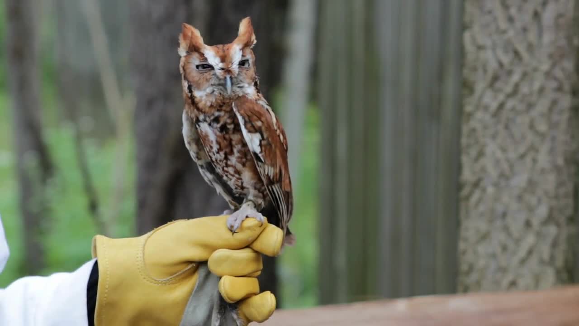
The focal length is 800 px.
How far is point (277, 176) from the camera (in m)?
0.71
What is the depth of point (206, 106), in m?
0.69
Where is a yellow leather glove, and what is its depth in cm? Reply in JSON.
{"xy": [179, 271], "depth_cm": 71.5}
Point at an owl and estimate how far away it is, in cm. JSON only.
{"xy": [234, 129], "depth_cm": 69.5}
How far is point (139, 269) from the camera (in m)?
0.71
